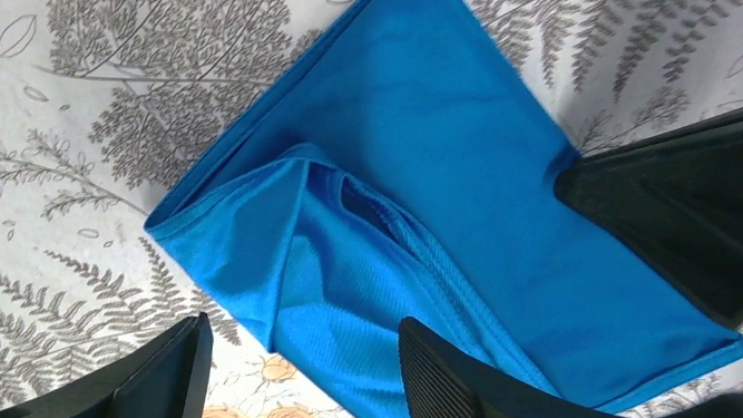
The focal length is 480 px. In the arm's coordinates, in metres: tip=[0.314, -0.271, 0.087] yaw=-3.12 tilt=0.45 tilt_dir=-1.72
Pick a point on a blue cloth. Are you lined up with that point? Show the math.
Blue cloth: pixel (363, 212)
Going straight down, the gripper lands at: (291, 247)
Offset right in the picture ≈ 0.030 m
Offset up in the picture ≈ 0.012 m
Picture right, in the arm's axes = (cos(yaw), sin(yaw)) = (cos(-3.12), sin(-3.12)) = (-1.000, -0.022)
Picture up, in the arm's axes = (-sin(yaw), cos(yaw)) = (0.022, -1.000)
Move = offset right · picture right + offset up · picture up = 0.030 · (-1.000, -0.022) + 0.012 · (0.022, -1.000) = (-0.030, -0.013) m
Target = tip + move = (0.314, -0.271) + (-0.030, -0.013) = (0.284, -0.284) m
Distance to move = √((-0.030)² + (-0.013)²) = 0.033 m
Lined up (within 0.02 m)? 0.033 ≥ 0.02, so no
